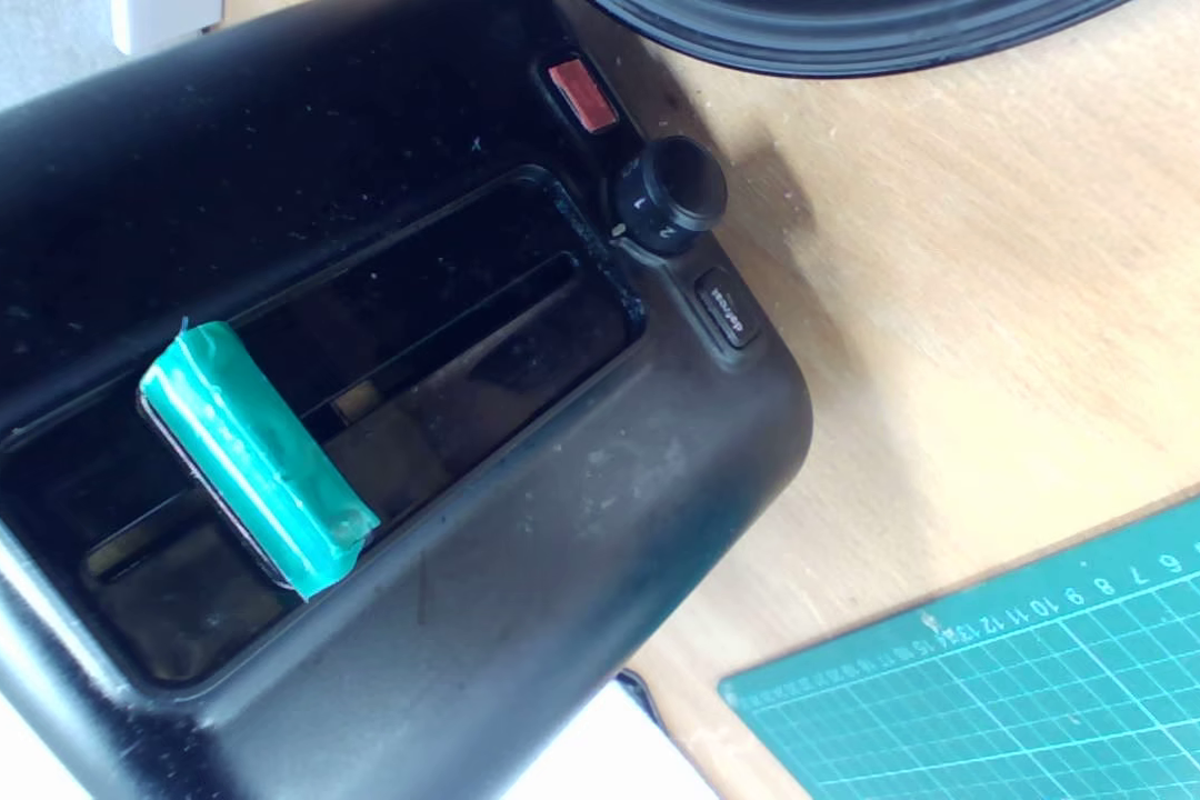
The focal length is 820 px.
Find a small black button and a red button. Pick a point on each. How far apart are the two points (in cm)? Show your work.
Small black button: at (735, 323), depth ≈ 25.6 cm
Red button: at (571, 76), depth ≈ 24.8 cm
Offset in the image plane ≈ 8.8 cm
Depth offset = 25.6 - 24.8 = 0.8 cm
Straight-line distance = √(offset in the image plane² + depth offset²) = √(8.8² + 0.8²) = 8.8 cm
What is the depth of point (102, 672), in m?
0.16
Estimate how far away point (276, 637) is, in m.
0.17
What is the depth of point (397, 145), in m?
0.21
